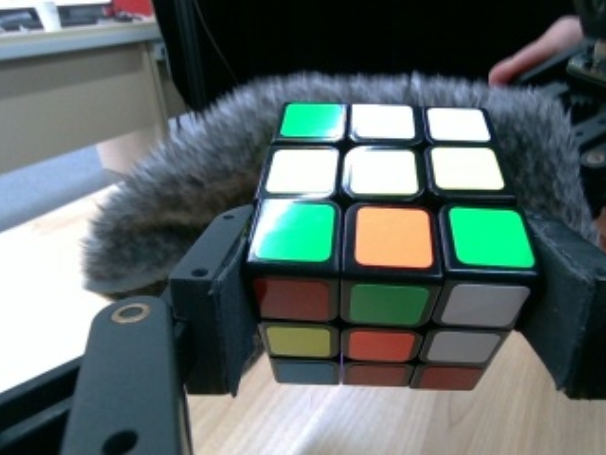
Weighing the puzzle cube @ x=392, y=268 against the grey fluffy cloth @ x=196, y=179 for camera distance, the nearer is the puzzle cube.
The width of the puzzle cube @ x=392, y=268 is 56 mm.
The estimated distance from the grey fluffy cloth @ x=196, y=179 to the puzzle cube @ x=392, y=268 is 98 mm.
